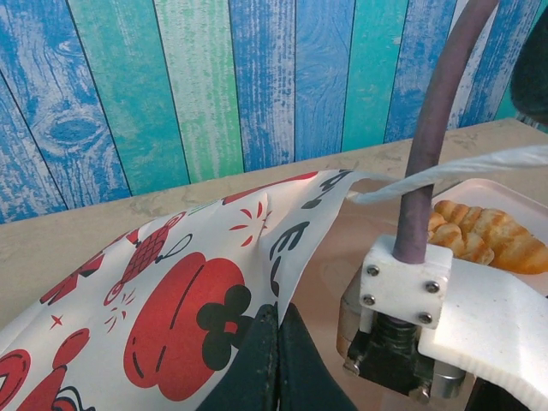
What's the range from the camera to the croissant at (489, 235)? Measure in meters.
Approx. 0.38 meters
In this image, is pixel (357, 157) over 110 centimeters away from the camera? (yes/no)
No
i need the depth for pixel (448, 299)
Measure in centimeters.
Approx. 10 centimeters
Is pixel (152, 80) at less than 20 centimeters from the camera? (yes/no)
No
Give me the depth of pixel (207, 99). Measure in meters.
Approx. 0.50 meters
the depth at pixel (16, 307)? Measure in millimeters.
Approx. 364 millimeters
